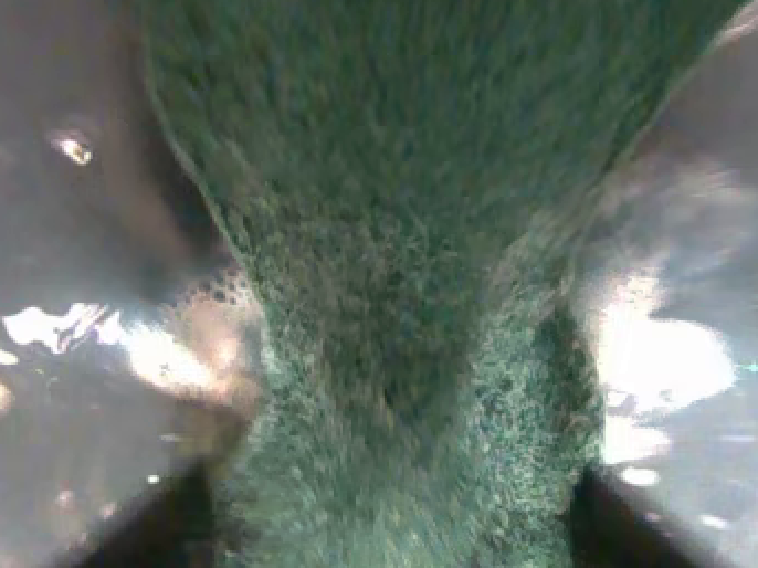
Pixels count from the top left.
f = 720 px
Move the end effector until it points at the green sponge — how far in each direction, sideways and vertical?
Right 0.6 cm, up 6.0 cm
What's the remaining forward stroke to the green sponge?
About 1.6 cm
